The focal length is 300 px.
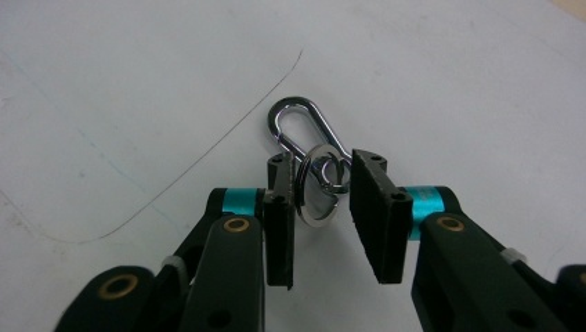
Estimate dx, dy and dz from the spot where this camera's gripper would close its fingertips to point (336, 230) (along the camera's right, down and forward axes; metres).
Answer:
(0.008, 0.019, 0.004)

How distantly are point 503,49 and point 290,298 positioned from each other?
5.89 inches

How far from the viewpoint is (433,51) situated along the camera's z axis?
0.142 meters

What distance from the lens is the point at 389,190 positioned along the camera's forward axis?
7.4 cm

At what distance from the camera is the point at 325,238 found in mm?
115

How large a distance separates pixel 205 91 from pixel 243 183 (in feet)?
0.150

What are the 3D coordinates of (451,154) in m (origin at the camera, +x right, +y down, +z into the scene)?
(0.067, -0.005, 0.127)

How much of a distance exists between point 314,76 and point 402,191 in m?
0.077

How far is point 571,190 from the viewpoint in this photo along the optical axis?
0.403 ft

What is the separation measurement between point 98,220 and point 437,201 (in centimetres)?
12.0

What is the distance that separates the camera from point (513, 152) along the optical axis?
12.7 centimetres

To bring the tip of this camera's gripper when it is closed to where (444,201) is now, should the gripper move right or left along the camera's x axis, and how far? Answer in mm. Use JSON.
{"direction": "right", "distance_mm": 31}

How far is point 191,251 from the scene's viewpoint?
0.230 ft

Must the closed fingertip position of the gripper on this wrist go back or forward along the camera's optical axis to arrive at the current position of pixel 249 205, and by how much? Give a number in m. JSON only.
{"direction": "back", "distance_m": 0.033}

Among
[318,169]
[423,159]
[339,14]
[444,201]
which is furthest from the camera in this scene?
[339,14]

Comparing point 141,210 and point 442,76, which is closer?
point 141,210

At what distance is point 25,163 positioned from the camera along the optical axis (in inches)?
4.81

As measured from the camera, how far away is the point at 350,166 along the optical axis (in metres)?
0.105

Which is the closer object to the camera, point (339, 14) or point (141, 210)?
point (141, 210)

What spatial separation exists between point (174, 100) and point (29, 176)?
65mm

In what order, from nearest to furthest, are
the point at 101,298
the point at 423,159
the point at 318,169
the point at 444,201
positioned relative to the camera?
the point at 101,298 → the point at 444,201 → the point at 318,169 → the point at 423,159

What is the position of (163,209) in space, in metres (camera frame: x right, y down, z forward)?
(-0.051, 0.017, 0.118)

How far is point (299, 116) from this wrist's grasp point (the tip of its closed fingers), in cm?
3.3

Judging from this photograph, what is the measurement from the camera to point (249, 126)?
0.129 meters

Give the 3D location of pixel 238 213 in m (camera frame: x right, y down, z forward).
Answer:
(-0.014, 0.013, 0.079)

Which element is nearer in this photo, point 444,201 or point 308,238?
point 444,201
